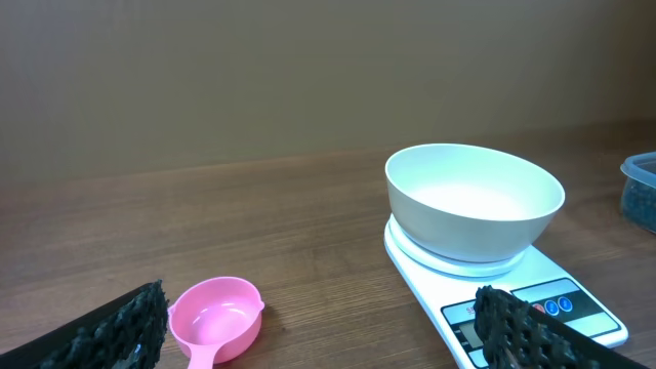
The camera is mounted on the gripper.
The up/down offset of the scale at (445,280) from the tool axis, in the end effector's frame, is 14.6 centimetres down.
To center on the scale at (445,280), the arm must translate right.
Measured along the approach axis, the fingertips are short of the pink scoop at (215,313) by 14.8 centimetres.
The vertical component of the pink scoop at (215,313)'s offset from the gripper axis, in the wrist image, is 16.5 centimetres down.
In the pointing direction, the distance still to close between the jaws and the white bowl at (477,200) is 27.8 centimetres.
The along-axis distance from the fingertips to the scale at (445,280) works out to 17.1 centimetres.
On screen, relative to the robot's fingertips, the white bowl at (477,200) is higher.
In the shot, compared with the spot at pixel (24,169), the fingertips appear lower.
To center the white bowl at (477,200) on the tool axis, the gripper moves 17.7 centimetres right and 11.8 centimetres down.
